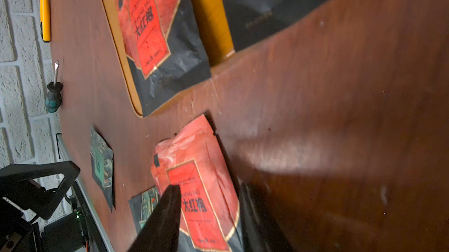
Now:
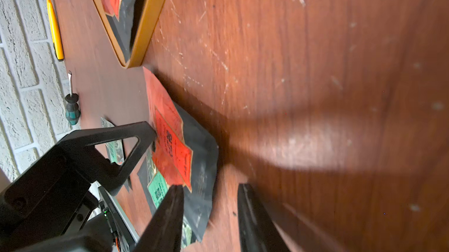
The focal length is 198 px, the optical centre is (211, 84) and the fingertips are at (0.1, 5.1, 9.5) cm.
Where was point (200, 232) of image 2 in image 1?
out of view
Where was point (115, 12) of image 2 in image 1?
[143, 70]
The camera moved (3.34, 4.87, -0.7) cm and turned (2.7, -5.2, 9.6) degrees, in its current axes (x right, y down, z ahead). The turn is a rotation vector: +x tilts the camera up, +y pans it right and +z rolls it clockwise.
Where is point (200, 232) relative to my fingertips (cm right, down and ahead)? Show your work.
In image 1: out of view, so can't triangulate
Depth by eye ≈ 13.8 cm
Right of the camera ≈ -0.8 cm
Down from the camera ≈ 9.6 cm
Offset = (right, down, depth) − fingertips = (-0.8, 9.6, 13.8) − (0.1, 5.1, 9.5) = (-0.9, 4.5, 4.3) cm
Would closing now pinch that exact spot? no
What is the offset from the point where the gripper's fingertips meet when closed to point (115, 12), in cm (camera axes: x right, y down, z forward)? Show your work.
In image 1: (143, 70)
Lens distortion: small
With the camera's turn undone = (143, 70) rotated by (-2.7, 5.2, -9.6) degrees = (162, 89)
Disparity in y = 89 − 12 = 77 px
Pixels from centre = 89 − 84 = 5 px
Depth = (focal length × move down − pixels from centre × move ahead) ÷ disparity = (198 × 4.87 − 5 × (-0.7)) ÷ 77 = (964.26 − (-3.5)) ÷ 77 = 967.76 ÷ 77 = 12.6 cm
Right of the camera ≈ -6.1 cm
Down from the camera ≈ -4.3 cm
Offset = (right, down, depth) − fingertips = (-6.1, -4.3, 12.6) − (0.1, 5.1, 9.5) = (-6.2, -9.4, 3.1) cm
Would closing now pinch that exact spot? no
